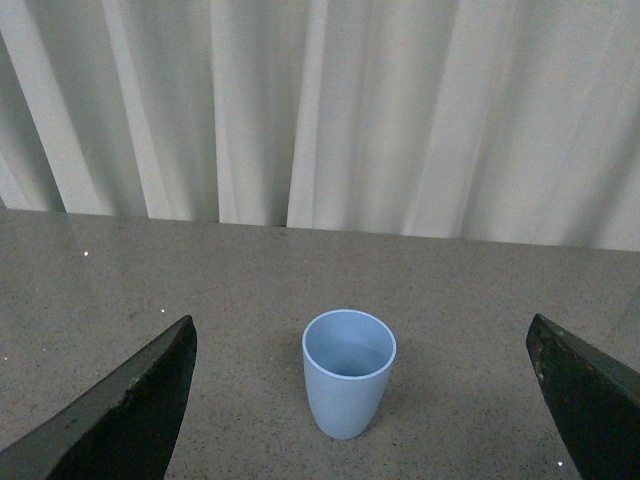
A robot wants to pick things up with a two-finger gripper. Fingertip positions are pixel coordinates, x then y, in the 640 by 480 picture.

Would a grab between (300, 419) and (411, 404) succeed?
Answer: No

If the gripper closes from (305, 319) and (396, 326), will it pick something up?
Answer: No

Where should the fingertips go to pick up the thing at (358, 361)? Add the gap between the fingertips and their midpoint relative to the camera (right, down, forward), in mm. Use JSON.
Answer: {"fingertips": [[296, 359], [399, 370]], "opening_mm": 90, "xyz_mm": [24, 104, 346]}

